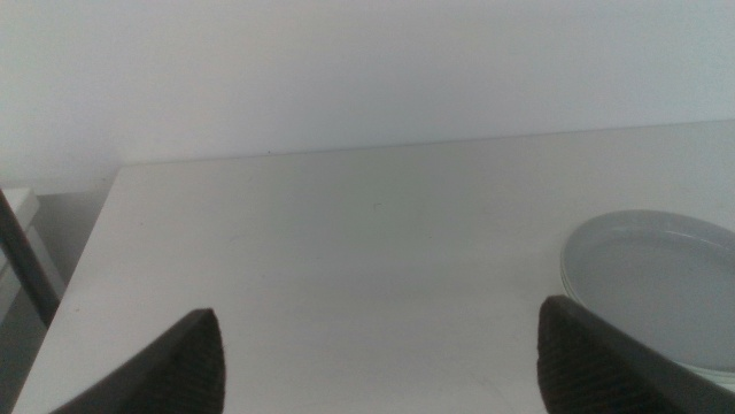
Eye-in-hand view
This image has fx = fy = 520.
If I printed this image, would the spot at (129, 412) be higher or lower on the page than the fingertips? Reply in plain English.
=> The spot at (129, 412) is lower in the image.
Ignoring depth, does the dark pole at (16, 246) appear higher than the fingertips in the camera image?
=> Yes.
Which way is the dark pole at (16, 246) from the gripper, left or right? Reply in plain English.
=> Going by the photo, left.
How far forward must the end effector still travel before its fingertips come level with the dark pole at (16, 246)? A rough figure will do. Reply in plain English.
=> It's 27 centimeters.
